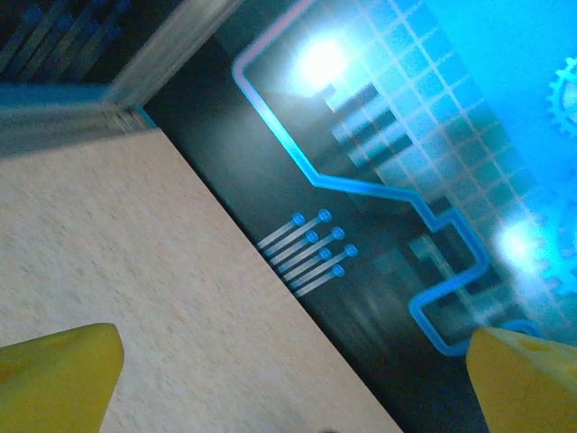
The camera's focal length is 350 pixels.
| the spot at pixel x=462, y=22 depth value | 0.442 m |
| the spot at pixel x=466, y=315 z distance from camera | 0.574 m |
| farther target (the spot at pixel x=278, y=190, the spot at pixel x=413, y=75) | The spot at pixel x=278, y=190 |
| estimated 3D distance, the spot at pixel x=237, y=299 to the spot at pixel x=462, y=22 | 0.464 m |
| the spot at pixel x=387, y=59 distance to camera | 0.476 m |
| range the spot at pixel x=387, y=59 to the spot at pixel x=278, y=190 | 0.249 m |
